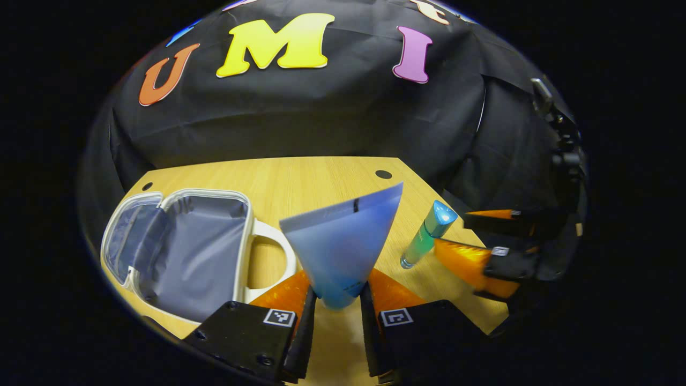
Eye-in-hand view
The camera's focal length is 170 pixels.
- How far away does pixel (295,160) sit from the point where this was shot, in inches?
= 20.2
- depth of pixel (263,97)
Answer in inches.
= 14.3
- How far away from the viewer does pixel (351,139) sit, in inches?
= 20.9
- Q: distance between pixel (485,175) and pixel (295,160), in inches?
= 30.1
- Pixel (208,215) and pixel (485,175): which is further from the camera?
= pixel (485,175)
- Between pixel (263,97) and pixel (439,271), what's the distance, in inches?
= 24.5
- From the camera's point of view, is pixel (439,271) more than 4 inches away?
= yes
